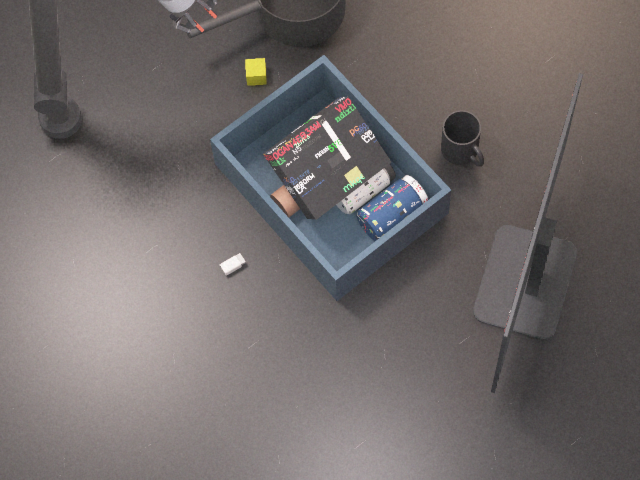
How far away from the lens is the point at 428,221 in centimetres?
349.4

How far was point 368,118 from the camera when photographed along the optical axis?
11.618 ft

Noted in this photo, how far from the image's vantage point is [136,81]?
12.085 ft

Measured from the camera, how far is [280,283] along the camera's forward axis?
11.484 feet

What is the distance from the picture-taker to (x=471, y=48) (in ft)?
12.114

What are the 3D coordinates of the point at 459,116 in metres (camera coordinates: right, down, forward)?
(0.287, -0.255, 3.548)

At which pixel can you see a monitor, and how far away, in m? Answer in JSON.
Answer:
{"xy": [540, 281], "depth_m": 3.384}

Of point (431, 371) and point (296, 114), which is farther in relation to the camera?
point (296, 114)

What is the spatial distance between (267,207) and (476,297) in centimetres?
45.9

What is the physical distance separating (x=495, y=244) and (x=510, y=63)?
0.423 metres

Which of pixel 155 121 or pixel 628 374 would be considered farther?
pixel 155 121

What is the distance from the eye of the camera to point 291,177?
340.1 centimetres

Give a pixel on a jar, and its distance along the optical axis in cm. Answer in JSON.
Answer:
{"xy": [391, 207], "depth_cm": 346.7}

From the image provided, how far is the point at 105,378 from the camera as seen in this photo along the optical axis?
343.4 centimetres

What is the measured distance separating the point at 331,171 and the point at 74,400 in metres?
0.684

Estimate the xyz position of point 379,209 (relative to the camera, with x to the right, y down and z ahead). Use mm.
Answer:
(120, -61, 3465)

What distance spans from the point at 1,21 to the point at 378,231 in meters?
0.975

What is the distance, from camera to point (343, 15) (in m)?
3.713
